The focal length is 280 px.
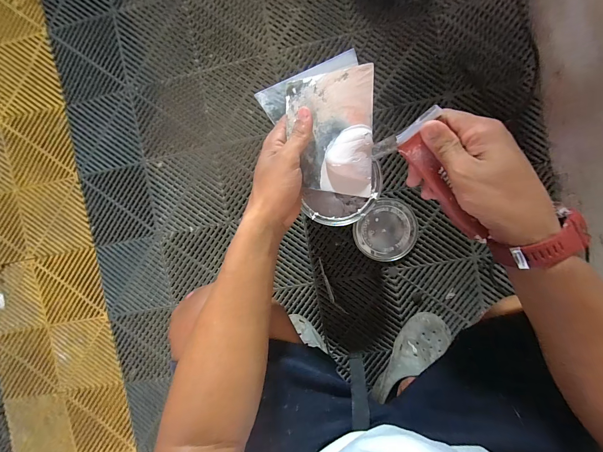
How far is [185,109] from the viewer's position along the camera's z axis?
0.73 m

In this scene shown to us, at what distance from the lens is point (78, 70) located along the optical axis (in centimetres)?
75.8

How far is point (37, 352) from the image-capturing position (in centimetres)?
81.5

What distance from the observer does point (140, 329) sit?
777 mm

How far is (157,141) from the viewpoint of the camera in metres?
0.75

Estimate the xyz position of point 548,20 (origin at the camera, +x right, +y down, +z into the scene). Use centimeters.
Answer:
(52.2, -43.5, 58.9)

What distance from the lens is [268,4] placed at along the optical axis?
695 millimetres

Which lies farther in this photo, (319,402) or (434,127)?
(319,402)

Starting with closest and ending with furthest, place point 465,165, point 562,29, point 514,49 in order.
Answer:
point 465,165, point 562,29, point 514,49

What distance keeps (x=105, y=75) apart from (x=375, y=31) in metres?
0.71

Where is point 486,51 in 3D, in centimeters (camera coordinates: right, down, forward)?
(43.3, -40.9, 65.2)

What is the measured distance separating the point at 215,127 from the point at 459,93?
2.007 ft

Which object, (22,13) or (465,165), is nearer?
(465,165)

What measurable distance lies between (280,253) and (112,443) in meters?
0.75

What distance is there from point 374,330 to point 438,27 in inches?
29.75

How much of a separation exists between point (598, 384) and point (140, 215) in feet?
2.92

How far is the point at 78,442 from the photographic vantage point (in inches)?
31.45

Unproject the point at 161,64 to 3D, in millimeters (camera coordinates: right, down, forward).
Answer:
(-369, -427, 737)

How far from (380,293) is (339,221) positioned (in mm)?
303

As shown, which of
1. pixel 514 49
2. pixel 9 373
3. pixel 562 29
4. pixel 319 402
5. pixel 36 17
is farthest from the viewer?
pixel 9 373

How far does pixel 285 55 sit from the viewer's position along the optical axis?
698mm

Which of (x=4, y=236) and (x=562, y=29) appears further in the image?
(x=4, y=236)

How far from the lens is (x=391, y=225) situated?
69.4 centimetres
